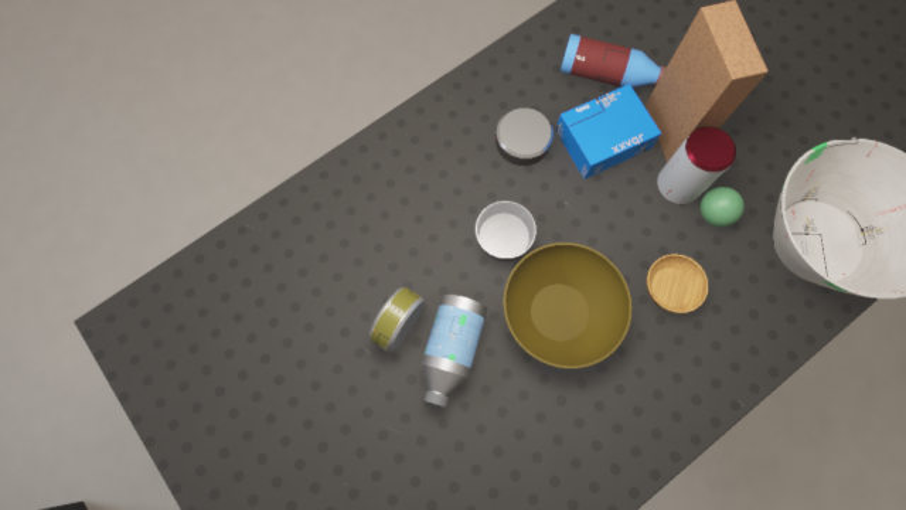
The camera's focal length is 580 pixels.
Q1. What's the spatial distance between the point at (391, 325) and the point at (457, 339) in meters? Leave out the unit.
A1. 0.09

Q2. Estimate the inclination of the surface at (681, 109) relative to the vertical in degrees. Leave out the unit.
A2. 0

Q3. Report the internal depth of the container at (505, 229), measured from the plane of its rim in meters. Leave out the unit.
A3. 0.03

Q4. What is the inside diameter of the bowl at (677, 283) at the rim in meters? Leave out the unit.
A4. 0.08

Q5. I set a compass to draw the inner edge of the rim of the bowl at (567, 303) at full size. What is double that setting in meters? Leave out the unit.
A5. 0.16

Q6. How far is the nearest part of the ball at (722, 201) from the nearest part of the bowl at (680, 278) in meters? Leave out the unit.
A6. 0.06

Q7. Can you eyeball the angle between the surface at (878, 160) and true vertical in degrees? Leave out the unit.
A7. 20

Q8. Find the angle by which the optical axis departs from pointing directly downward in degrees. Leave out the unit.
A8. 16

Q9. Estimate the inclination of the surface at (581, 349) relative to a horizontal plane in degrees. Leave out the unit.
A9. 48

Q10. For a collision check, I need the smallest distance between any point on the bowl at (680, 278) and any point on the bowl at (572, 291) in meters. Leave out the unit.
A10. 0.05

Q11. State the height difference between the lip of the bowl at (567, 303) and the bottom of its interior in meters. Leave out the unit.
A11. 0.06

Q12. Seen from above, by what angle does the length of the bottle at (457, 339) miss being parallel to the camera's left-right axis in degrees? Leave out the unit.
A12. 74

